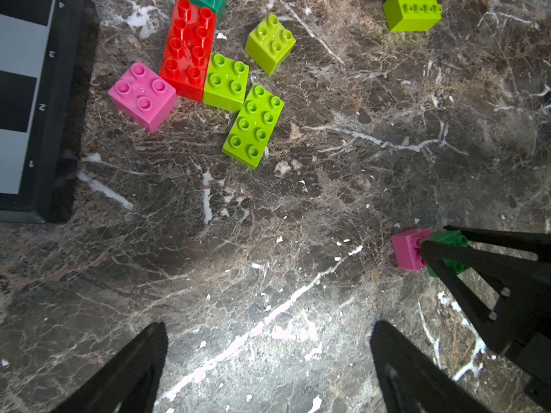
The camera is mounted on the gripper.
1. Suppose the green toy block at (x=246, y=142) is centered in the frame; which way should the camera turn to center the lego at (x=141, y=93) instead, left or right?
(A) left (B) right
(A) left
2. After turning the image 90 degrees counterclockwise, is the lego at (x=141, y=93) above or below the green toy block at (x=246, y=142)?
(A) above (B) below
(B) below
